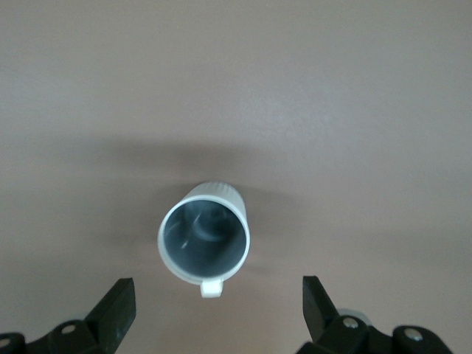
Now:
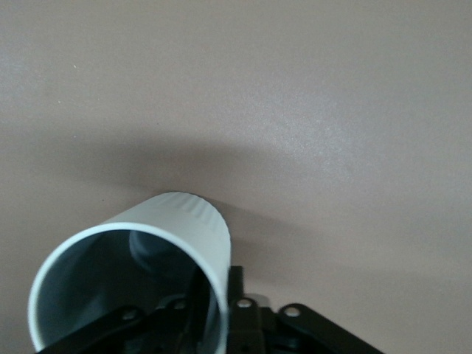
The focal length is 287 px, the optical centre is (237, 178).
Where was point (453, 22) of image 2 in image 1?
[352, 64]
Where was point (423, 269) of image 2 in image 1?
[356, 210]
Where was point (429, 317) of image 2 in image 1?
[363, 239]
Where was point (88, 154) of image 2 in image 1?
[150, 166]
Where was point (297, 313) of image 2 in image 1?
on the gripper
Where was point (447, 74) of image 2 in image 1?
[353, 93]
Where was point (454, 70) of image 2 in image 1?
[357, 91]
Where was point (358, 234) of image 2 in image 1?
[314, 194]
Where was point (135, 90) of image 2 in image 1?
[172, 126]
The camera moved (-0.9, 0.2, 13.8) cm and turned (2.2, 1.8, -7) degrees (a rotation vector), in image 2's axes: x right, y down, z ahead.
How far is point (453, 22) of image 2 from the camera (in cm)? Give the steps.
Match in image 1: (352, 64)
Lens distortion: small
With the camera's turn undone = (352, 64) rotated by (-2.2, -1.8, 7) degrees = (352, 92)
Disparity in x = 352 - 453 = -101 px
Pixels from centre = 352 - 237 = 115 px
Depth = (focal length × move right - pixels from centre × move ahead) / disparity = (287 × (-0.9) - 115 × 13.8) / (-101) = (-258.3 - 1587) / (-101) = -1845.3 / (-101) = 18.3 cm
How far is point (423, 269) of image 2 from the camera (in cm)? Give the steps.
Match in image 1: (356, 210)
Lens distortion: small
With the camera's turn undone = (356, 210) rotated by (-2.2, -1.8, 7) degrees = (341, 234)
Disparity in x = 341 - 423 = -82 px
Pixels from centre = 341 - 237 = 104 px
Depth = (focal length × move right - pixels from centre × move ahead) / disparity = (287 × (-0.9) - 104 × 13.8) / (-82) = (-258.3 - 1435.2) / (-82) = -1693.5 / (-82) = 20.7 cm
